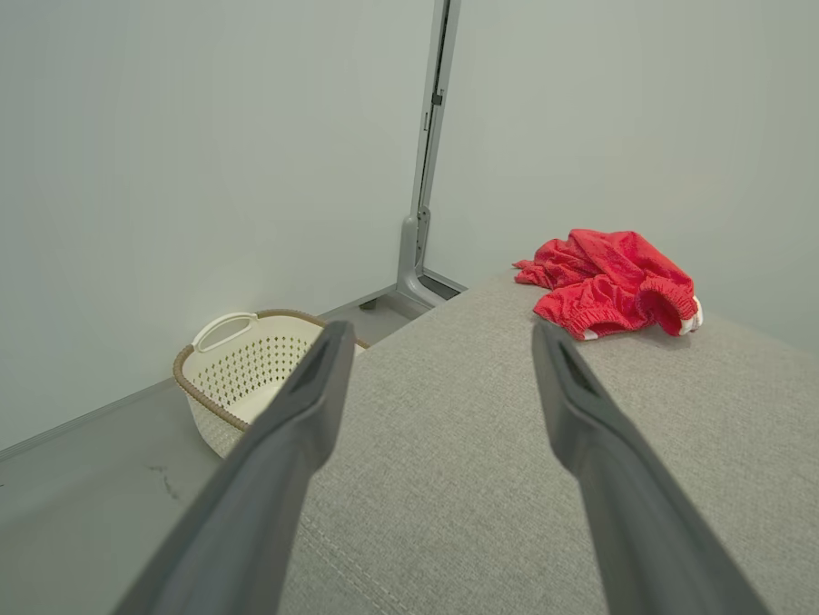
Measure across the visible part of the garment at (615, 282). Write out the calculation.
Real size ≈ 15.4 cm
Endpoints: (541, 286), (691, 279)
Size in the image = sqrt((691 - 541)^2 + (286 - 279)^2) = 150 px
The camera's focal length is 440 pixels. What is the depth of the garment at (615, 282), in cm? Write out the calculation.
Depth = focal length * real size / size in the image = 440 * 15.4 / 150 = 45.2 cm
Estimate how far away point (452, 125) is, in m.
0.989
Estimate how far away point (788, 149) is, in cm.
65.3
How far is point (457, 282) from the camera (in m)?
1.124
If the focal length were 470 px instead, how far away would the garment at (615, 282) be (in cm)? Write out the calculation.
Depth = focal length * real size / size in the image = 470 * 15.4 / 150 = 48.3 cm
